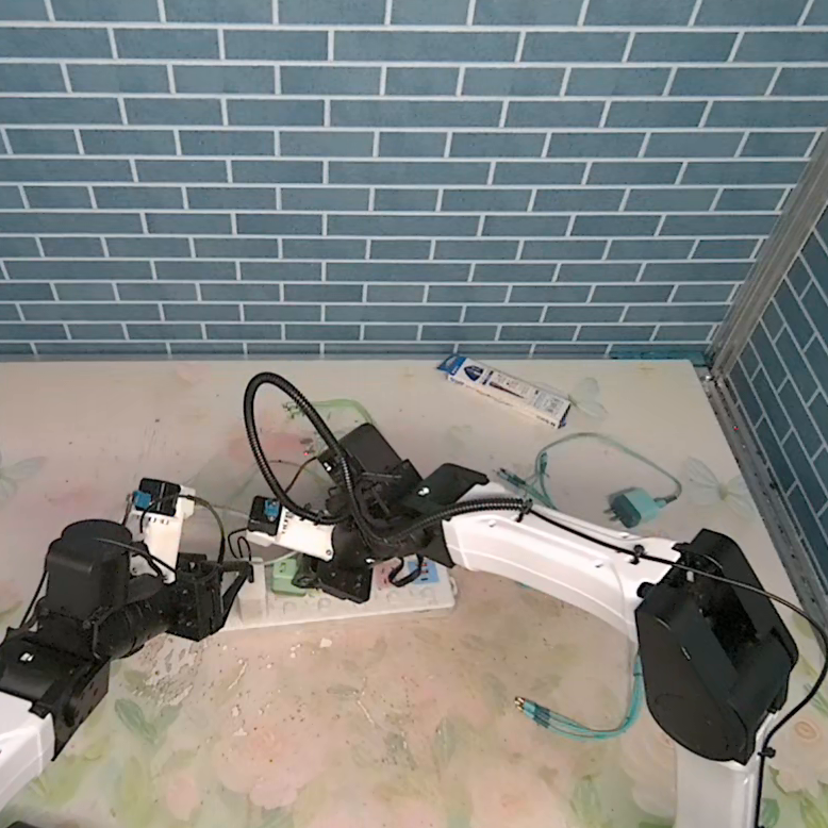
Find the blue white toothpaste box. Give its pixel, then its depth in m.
(517, 395), 1.178 m
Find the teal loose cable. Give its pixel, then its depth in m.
(544, 714), 0.879 m
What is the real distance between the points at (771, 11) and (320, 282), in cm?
63.4
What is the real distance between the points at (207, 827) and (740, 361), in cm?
104.4
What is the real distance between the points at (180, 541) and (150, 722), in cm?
27.4
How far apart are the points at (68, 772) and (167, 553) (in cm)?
30.7
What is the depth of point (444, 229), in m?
1.091
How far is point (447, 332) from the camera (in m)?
1.257
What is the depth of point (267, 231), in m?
1.104
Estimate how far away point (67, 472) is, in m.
1.109
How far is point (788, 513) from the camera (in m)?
1.121
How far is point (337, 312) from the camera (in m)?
1.214
